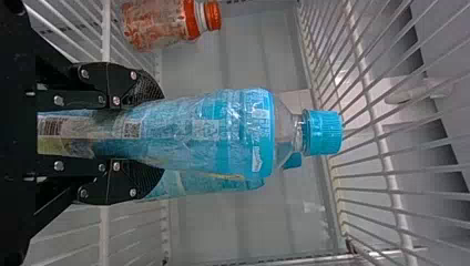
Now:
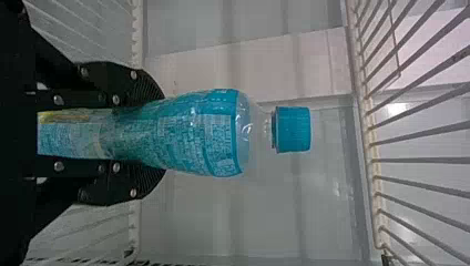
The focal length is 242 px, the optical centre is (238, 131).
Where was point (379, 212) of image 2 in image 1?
[341, 211]
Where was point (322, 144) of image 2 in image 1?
[300, 169]
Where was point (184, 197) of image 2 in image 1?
[202, 215]
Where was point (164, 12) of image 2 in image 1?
[179, 75]
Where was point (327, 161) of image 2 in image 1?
[305, 180]
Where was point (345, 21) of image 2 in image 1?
[309, 85]
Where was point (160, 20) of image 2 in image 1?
[175, 81]
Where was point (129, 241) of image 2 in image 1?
[163, 252]
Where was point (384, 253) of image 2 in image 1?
[346, 238]
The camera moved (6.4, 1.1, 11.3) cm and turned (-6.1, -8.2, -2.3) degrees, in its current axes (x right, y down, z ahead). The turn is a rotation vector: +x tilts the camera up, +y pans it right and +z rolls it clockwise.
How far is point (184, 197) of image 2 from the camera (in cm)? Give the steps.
Match in image 1: (202, 215)
Lens distortion: small
Corrected for the turn = (202, 215) rotated by (6.1, 8.2, 2.3) degrees = (235, 185)
Parallax in x = 235 − 184 = 51 px
Pixels from centre = 235 − 238 = -3 px
Depth = (focal length × move right − pixels from centre × move ahead) / parallax = (242 × 6.4 − (-3) × 11.3) / 51 = (1548.8 − (-33.9)) / 51 = 1582.7 / 51 = 31.0 cm
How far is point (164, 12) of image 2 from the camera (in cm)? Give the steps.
Match in image 1: (179, 75)
Lens distortion: small
Corrected for the turn = (179, 75) rotated by (6.1, 8.2, 2.3) degrees = (216, 47)
Parallax in x = 216 − 164 = 52 px
Pixels from centre = 216 − 238 = -22 px
Depth = (focal length × move right − pixels from centre × move ahead) / parallax = (242 × 6.4 − (-22) × 11.3) / 52 = (1548.8 − (-248.6)) / 52 = 1797.4 / 52 = 34.6 cm
